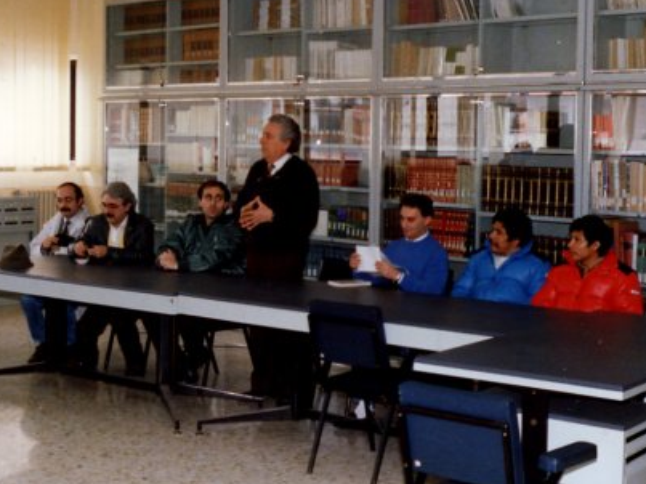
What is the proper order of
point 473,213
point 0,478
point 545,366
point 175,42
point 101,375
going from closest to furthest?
point 545,366, point 0,478, point 101,375, point 473,213, point 175,42

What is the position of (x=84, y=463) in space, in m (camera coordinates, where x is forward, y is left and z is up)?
(4.91, 1.07, -0.99)

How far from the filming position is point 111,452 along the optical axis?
5.09 metres

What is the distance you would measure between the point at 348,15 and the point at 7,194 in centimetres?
377

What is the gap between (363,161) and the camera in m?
7.70

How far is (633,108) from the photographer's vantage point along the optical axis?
253 inches

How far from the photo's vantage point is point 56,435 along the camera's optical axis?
5368mm

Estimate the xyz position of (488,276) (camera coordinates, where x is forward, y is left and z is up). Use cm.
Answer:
(569, -86, -18)

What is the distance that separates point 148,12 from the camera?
902 cm

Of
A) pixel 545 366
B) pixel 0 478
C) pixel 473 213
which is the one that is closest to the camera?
pixel 545 366

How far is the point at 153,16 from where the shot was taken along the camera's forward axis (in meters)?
8.99

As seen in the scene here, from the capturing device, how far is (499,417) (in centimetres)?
294

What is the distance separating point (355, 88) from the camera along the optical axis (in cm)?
760

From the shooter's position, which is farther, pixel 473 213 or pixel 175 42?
pixel 175 42

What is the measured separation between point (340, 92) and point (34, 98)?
353 cm

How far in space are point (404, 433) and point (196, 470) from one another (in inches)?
76.8

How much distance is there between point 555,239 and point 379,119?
60.0 inches

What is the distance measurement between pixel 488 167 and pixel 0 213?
176 inches

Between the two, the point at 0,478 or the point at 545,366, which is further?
the point at 0,478

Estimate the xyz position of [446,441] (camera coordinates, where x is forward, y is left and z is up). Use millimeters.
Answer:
(3067, -343, -554)

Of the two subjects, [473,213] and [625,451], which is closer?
[625,451]

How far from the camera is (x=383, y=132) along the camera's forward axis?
24.6ft

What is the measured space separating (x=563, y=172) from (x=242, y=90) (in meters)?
2.80
